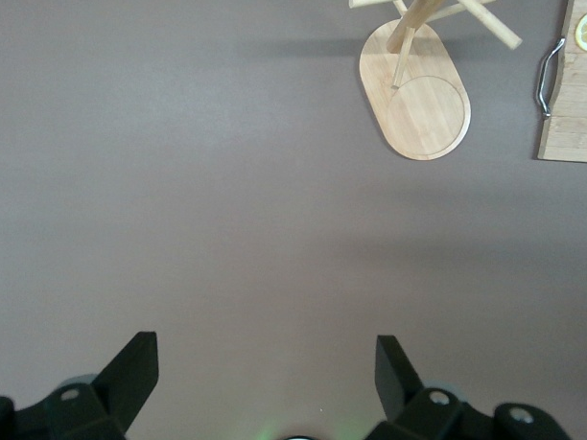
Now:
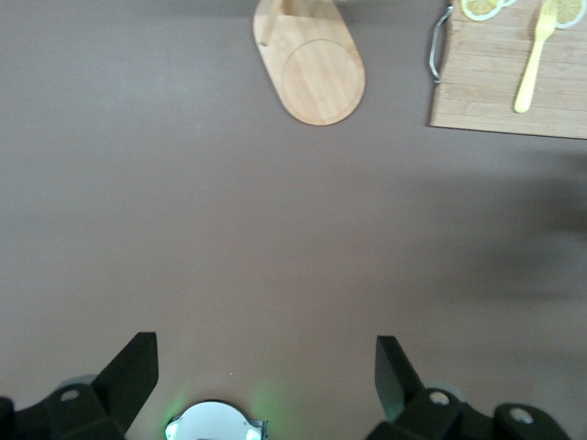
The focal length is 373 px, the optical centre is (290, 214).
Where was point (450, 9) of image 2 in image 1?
[562, 41]
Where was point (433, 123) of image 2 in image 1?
[541, 156]
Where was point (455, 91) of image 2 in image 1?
[566, 124]
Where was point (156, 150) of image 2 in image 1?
[257, 186]
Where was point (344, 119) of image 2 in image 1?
[448, 153]
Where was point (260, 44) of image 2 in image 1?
[365, 82]
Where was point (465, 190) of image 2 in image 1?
[574, 224]
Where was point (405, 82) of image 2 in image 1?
[511, 116]
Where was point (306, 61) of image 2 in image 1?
[411, 98]
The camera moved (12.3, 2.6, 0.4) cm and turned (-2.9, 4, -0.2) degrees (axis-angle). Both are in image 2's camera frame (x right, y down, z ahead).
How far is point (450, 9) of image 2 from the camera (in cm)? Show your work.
Same point in image 1: (562, 41)
Lens distortion: small
Corrected for the turn = (562, 41) rotated by (2.9, -4, 0.2) degrees = (531, 27)
Parallax in x = 531 - 450 = 81 px
Pixels from centre = 531 - 290 = 241 px
Depth = (focal length * move right - pixels from centre * move ahead) / parallax = (373 * 12.3 - 241 * 0.4) / 81 = (4587.9 - 96.4) / 81 = 4491.5 / 81 = 55.5 cm
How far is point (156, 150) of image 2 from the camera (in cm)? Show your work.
Same point in image 1: (257, 186)
Lens distortion: small
Corrected for the turn = (257, 186) rotated by (2.9, -4, 0.2) degrees = (230, 166)
Parallax in x = 230 - 156 = 74 px
Pixels from centre = 230 - 290 = -60 px
Depth = (focal length * move right - pixels from centre * move ahead) / parallax = (373 * 12.3 - (-60) * 0.4) / 74 = (4587.9 - (-24)) / 74 = 4611.9 / 74 = 62.3 cm
